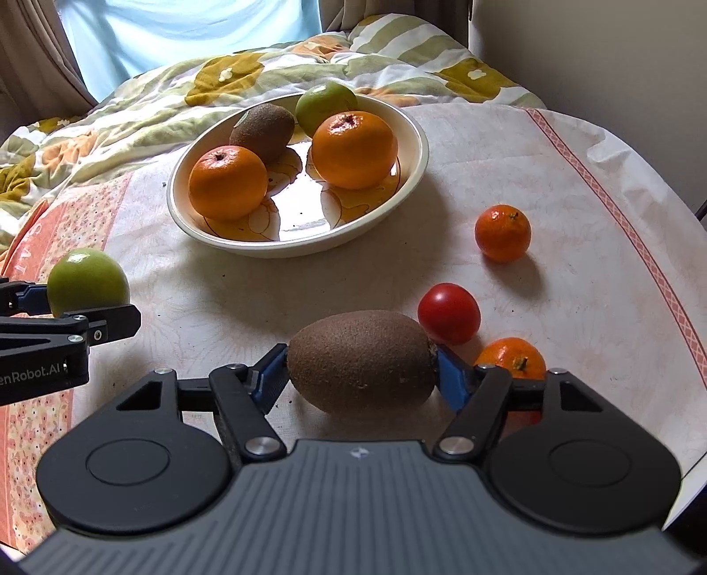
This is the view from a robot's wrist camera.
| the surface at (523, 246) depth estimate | 18.3 cm |
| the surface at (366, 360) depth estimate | 11.1 cm |
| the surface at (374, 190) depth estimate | 23.2 cm |
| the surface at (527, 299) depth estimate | 18.3 cm |
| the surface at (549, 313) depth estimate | 17.6 cm |
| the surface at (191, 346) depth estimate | 17.6 cm |
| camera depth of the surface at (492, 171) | 25.3 cm |
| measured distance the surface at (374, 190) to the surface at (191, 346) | 16.2 cm |
